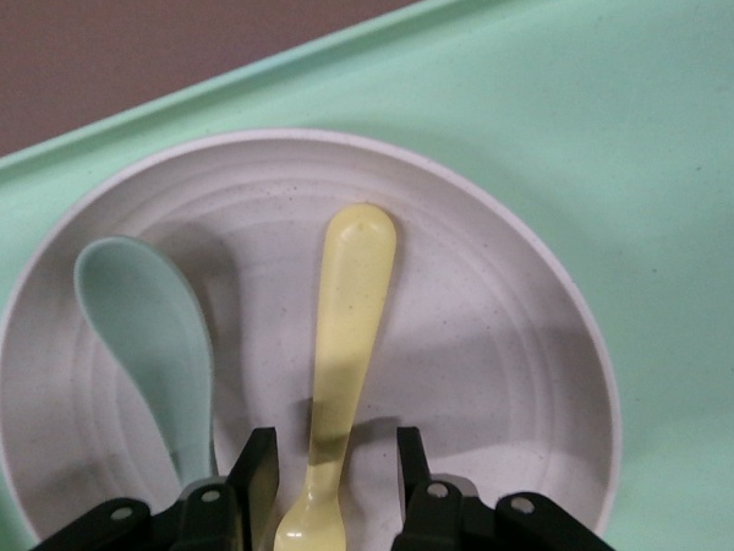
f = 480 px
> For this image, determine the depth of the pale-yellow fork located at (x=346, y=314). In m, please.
approx. 0.150 m
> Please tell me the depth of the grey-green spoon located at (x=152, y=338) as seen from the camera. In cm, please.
approx. 15.7 cm
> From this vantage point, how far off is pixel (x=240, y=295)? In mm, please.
approx. 163 mm
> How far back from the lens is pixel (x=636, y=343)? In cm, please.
approx. 15.9 cm
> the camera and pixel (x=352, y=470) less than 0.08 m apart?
nope
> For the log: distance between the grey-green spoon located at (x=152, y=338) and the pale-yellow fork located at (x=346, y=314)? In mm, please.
approx. 66 mm
